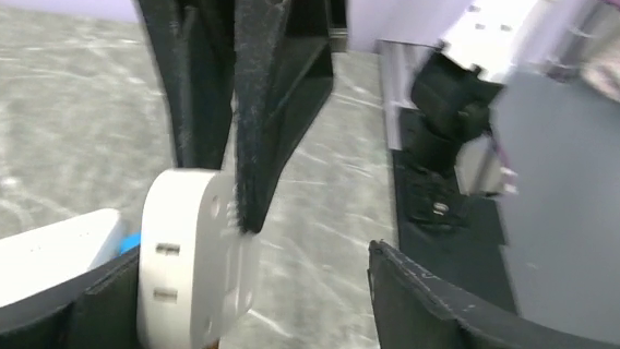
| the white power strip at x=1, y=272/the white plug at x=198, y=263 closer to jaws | The white plug. |
